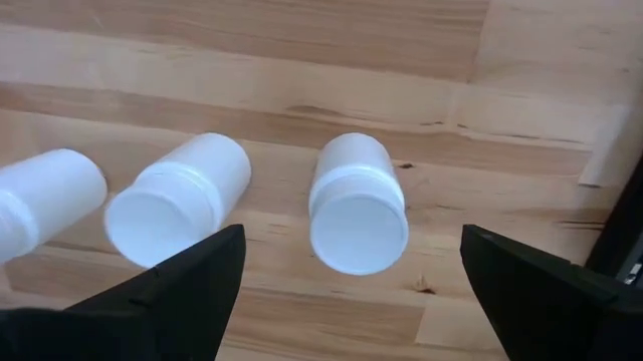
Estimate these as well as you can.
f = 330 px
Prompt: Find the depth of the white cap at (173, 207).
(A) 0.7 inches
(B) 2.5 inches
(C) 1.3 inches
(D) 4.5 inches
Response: (D) 4.5 inches

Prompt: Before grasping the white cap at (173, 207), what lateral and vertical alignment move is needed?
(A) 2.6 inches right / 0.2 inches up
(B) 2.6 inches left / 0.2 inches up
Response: (B) 2.6 inches left / 0.2 inches up

